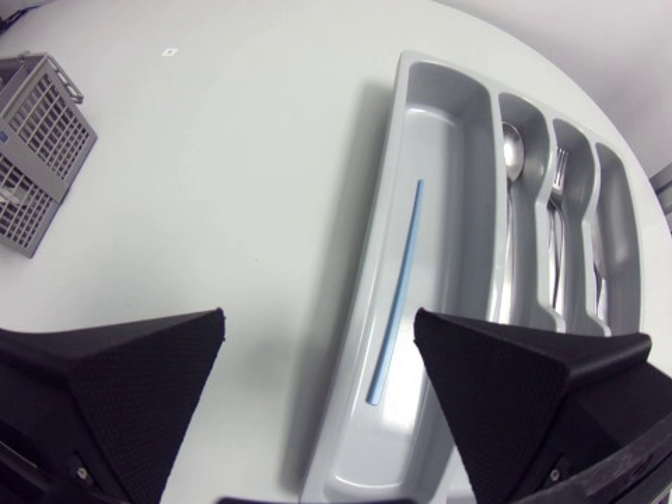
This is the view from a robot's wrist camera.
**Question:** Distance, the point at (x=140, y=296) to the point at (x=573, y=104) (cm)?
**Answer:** 57.6 cm

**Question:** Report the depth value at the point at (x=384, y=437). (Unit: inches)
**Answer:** 7.6 in

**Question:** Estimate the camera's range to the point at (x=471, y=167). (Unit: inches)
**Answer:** 9.8 in

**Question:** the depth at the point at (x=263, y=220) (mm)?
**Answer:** 233 mm

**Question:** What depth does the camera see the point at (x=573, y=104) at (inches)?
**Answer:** 13.3 in

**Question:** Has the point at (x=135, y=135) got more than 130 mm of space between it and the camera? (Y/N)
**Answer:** Y

